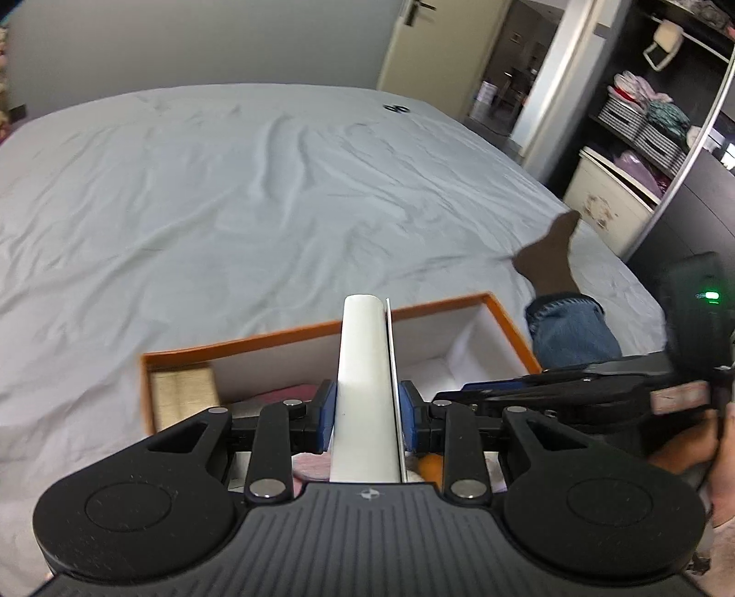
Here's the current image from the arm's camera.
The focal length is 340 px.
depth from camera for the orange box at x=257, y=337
About 22.4cm
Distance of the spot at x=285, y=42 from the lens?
About 153.3cm
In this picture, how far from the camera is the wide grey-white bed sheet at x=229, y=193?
About 52.0cm
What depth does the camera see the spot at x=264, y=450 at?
About 7.3cm
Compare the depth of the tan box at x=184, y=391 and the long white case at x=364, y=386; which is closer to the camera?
The long white case
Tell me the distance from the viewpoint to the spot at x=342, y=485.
About 6.3cm
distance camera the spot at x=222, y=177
About 54.8cm
